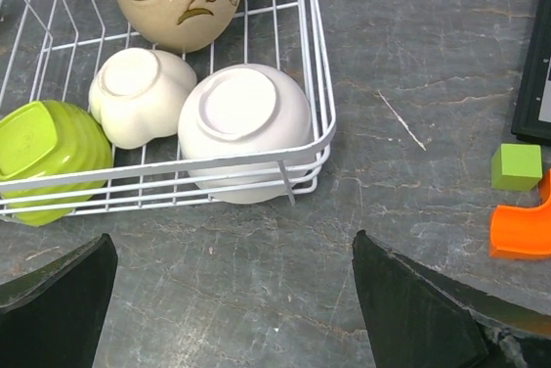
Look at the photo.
The dish rack at x=97, y=33 and the green cube at x=517, y=160 differ in distance from the gripper's fingertips, and the closer object is the green cube.
Given the location of the white round bowl at x=246, y=111, the move that brings the dish rack at x=97, y=33 there in camera terms is 0.165m right, 0.125m down and 0.185m back.
If the robot picked up the green cube at x=517, y=160, it would carry it to the lime green bowl at x=48, y=141 by moving it to the left in the frame.
